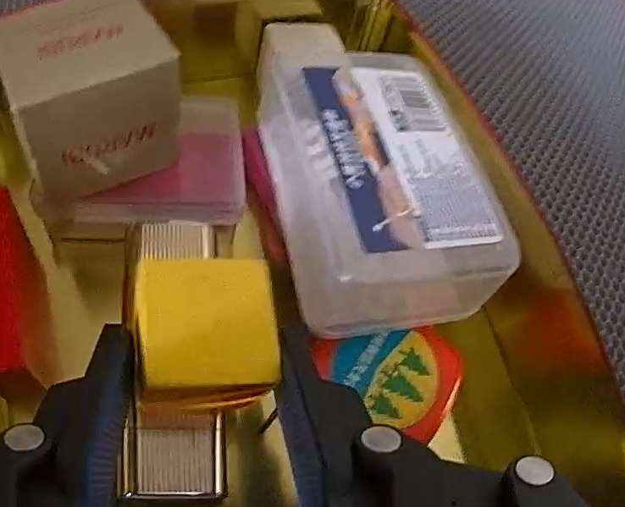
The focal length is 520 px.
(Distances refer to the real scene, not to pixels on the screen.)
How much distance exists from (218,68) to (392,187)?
0.116 metres

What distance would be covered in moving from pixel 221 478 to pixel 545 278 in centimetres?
10.9

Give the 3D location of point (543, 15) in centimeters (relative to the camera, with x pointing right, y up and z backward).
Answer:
(16.9, 15.6, -31.1)

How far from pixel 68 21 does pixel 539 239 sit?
0.153m

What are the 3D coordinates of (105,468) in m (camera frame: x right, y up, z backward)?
(-0.032, -0.036, -0.076)

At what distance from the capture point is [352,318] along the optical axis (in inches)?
5.72

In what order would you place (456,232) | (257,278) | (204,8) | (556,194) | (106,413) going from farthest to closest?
(556,194) → (204,8) → (456,232) → (257,278) → (106,413)

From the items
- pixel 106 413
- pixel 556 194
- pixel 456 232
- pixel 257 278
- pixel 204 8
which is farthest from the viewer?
pixel 556 194

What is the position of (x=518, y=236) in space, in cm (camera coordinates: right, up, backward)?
(6.7, 0.4, -15.8)

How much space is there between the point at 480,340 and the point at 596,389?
5.2cm

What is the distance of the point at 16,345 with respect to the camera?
11.9 cm

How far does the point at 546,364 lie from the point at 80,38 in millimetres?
168

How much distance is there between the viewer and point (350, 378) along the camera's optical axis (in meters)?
0.148

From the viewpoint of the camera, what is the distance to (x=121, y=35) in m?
0.125

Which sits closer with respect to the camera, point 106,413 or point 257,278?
point 106,413

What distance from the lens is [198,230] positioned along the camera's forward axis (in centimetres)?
16.1

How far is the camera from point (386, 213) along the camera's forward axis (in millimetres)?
139

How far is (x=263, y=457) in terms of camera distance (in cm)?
15.0

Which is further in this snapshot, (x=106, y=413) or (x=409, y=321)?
(x=409, y=321)

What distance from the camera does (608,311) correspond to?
0.663 ft

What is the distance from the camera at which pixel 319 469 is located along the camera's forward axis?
7.8cm

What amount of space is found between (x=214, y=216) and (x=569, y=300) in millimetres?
114

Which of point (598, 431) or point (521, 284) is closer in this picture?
point (598, 431)
